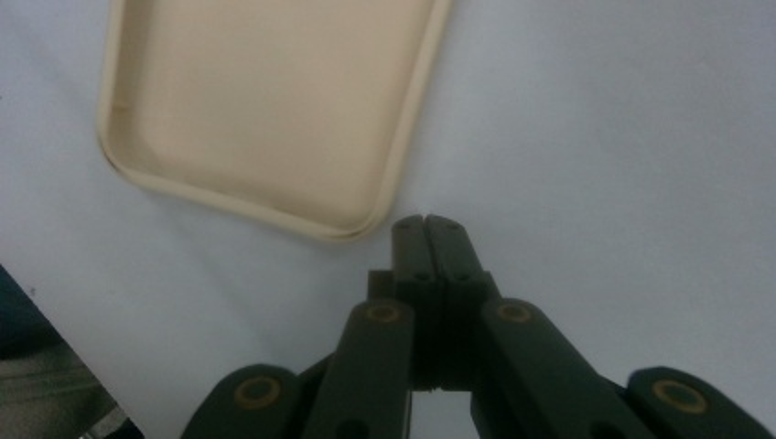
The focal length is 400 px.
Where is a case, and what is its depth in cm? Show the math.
Pixel: (266, 101)
Opposite edges: (99, 120), (414, 120)
Apparent size = 414 - 99 = 315 px
Real size ≈ 9.2 cm
Depth = focal length · real size / apparent size = 400 · 9.2 / 315 = 11.7 cm
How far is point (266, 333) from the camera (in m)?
0.126
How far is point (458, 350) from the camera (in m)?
0.076
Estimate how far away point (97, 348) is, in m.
0.131
